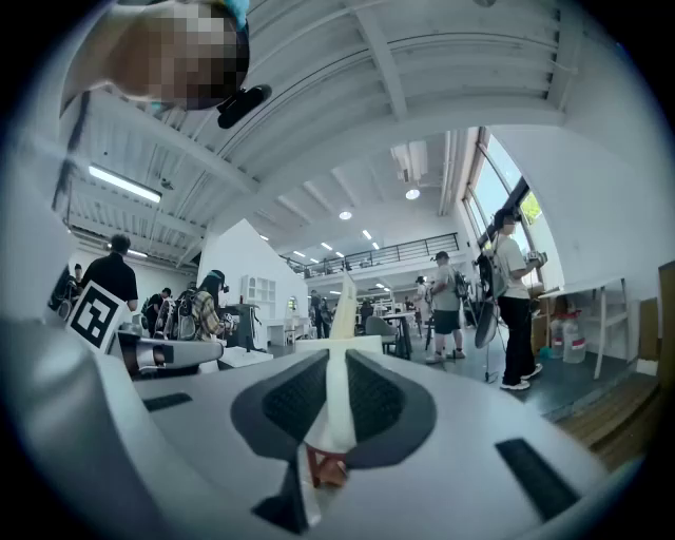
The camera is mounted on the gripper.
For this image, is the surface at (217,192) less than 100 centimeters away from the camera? nope
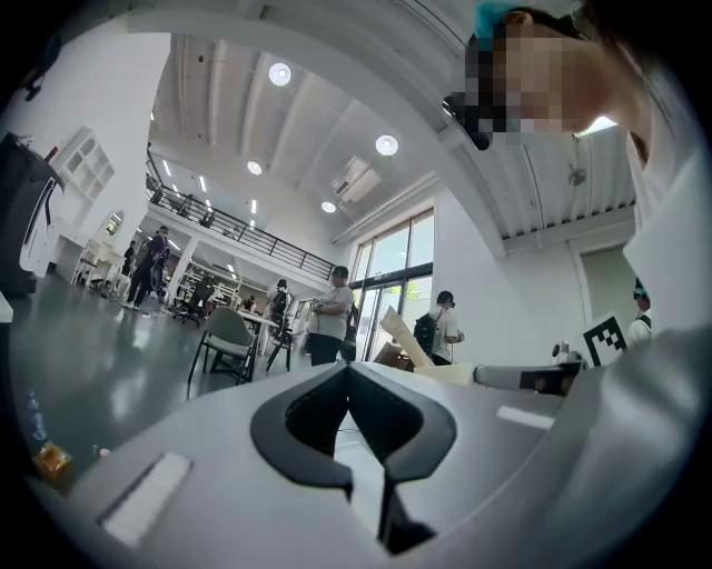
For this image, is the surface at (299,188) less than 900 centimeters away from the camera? yep
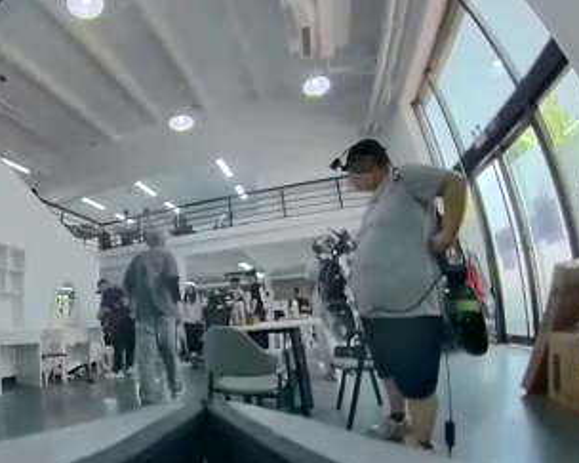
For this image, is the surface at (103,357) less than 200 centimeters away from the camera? nope
